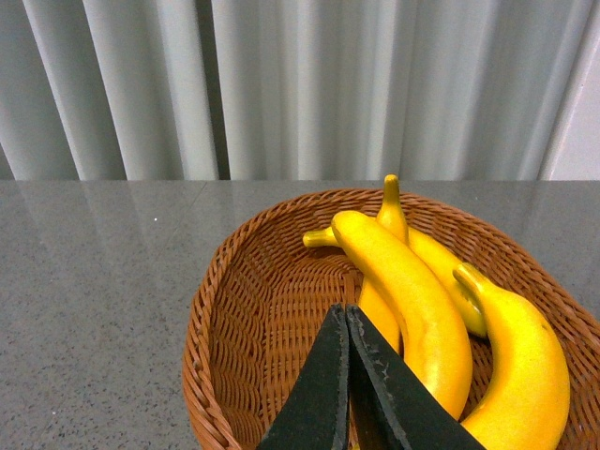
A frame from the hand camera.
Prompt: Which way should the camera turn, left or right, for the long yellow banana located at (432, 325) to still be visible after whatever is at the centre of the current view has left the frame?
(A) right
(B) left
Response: A

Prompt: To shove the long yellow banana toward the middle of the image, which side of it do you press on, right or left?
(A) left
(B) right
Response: B

